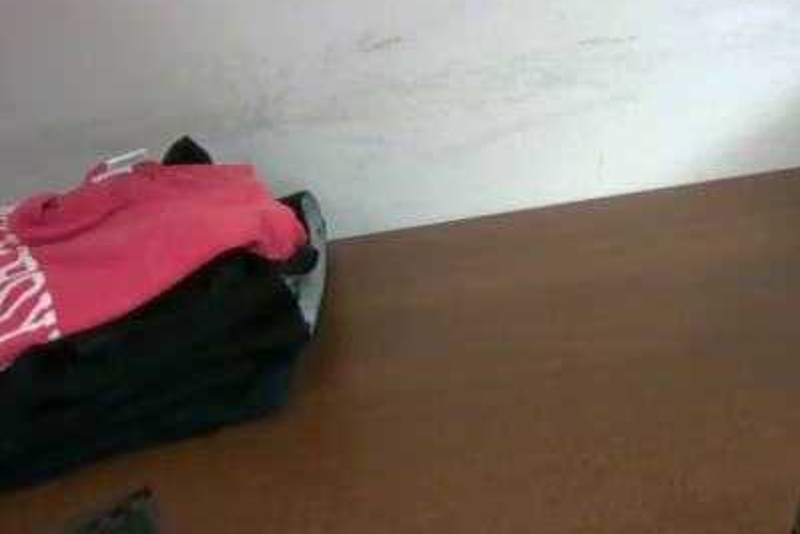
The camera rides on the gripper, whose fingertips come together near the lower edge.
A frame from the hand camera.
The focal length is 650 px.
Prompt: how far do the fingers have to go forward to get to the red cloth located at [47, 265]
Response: About 0.262 meters

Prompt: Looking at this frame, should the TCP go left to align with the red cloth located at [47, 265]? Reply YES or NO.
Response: YES

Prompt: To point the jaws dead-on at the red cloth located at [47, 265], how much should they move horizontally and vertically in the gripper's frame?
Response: Left: 0.248 meters, down: 0.078 meters

